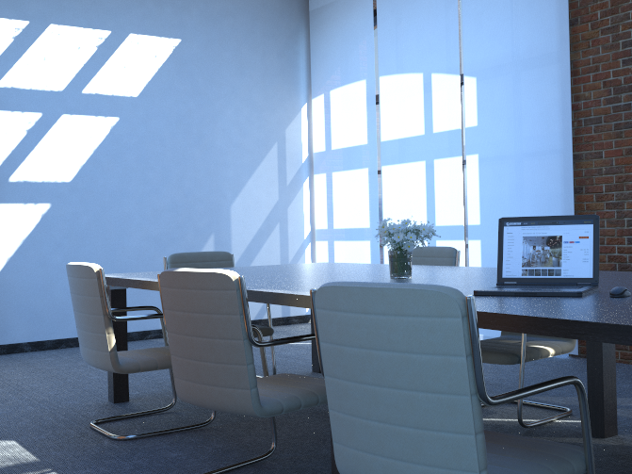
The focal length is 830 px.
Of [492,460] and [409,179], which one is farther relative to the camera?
[409,179]

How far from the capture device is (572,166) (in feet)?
20.9

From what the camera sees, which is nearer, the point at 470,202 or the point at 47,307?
the point at 470,202

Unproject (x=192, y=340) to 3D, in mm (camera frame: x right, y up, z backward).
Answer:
(-487, -410, -3360)

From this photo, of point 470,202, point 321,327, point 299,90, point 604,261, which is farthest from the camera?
point 299,90

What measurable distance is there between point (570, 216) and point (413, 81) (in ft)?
16.7

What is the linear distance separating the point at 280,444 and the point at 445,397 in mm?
2314

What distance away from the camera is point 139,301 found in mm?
8531

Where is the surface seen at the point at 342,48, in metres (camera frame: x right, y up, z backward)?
(0.29, 2.03, -8.97)

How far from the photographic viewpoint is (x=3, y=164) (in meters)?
7.85

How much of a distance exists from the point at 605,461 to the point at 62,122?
6.18 metres

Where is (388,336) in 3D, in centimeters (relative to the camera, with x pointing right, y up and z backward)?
(18, -25, -210)

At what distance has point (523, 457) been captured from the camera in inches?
91.9

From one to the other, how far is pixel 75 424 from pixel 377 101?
18.1 ft

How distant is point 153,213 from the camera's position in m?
8.61

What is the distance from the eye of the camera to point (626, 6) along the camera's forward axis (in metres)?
5.98

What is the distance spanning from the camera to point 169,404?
5279 millimetres

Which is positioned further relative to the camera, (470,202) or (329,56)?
(329,56)

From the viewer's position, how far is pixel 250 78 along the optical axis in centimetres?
921

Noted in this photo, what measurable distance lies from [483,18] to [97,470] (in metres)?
5.03

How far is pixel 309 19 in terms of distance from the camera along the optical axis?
9630 mm

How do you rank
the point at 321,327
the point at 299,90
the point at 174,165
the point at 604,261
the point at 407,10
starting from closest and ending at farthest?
the point at 321,327, the point at 604,261, the point at 407,10, the point at 174,165, the point at 299,90

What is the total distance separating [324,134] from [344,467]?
23.7ft
